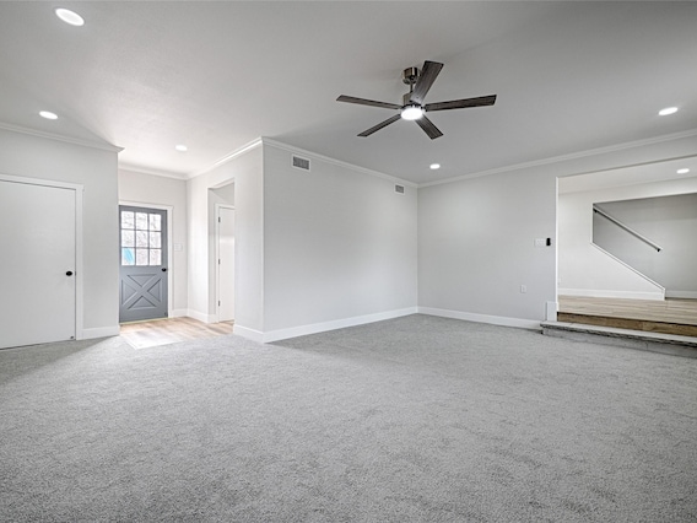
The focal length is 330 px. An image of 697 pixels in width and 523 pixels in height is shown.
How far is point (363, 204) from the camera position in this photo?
20.1 ft

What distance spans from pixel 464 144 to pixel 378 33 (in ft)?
9.05

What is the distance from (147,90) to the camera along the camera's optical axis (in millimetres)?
3308

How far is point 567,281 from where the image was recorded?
777 centimetres

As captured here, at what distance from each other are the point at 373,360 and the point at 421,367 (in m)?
0.57

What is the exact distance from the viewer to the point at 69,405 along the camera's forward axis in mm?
2627

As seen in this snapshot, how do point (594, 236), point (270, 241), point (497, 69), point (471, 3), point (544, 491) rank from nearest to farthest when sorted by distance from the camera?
point (544, 491) < point (471, 3) < point (497, 69) < point (270, 241) < point (594, 236)

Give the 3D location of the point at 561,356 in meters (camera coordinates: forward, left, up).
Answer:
(3.96, -2.58, -1.15)

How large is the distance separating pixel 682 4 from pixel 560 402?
2.94 meters

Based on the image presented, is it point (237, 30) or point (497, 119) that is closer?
point (237, 30)

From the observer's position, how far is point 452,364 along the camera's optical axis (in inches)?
144

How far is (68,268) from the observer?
4691mm

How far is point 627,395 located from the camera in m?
2.79

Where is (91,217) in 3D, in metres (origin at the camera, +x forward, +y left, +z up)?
(4.89, 3.79, 0.65)

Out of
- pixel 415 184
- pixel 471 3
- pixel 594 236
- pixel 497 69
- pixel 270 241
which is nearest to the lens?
pixel 471 3

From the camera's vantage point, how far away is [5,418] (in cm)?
241

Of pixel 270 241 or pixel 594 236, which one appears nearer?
pixel 270 241

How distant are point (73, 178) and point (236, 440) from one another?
477 cm

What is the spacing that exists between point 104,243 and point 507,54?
223 inches

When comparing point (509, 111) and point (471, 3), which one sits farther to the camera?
point (509, 111)

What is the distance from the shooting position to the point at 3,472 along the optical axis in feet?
5.90

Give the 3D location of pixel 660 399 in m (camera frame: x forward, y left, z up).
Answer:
(2.71, -2.60, -1.14)

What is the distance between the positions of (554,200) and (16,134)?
7805 millimetres
